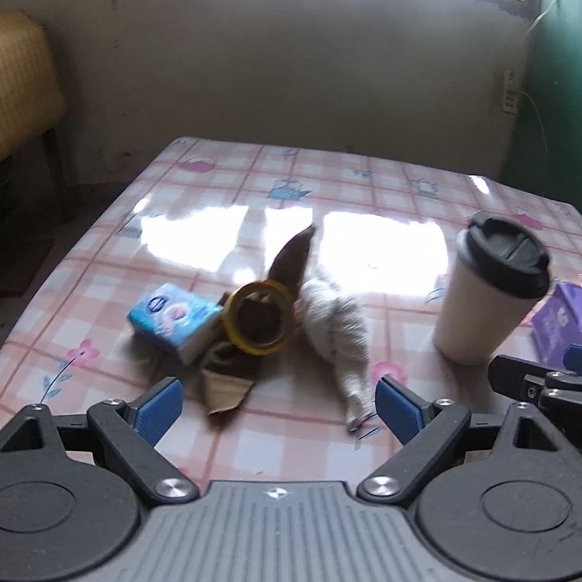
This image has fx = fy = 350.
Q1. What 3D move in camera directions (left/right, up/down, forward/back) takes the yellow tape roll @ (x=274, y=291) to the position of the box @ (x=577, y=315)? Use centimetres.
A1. 27.5 centimeters to the right, 2.0 centimeters down, 4.7 centimeters back.

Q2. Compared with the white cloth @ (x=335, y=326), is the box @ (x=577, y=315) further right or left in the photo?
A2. Right.

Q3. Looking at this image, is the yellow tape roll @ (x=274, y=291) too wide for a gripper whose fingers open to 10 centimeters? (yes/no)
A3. No.

